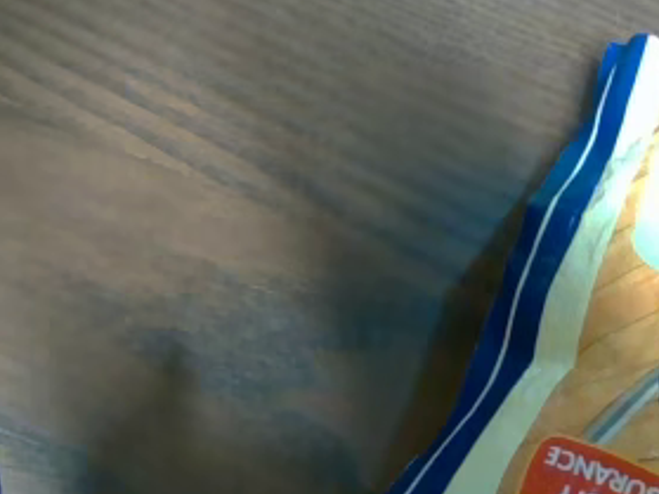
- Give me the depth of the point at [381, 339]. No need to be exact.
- ~18 cm
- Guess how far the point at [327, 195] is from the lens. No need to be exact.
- ~19 cm
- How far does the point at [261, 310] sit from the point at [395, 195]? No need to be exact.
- ~4 cm
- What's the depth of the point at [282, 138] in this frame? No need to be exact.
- ~19 cm
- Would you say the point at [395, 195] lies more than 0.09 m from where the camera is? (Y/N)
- Y
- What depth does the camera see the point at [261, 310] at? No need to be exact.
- ~18 cm
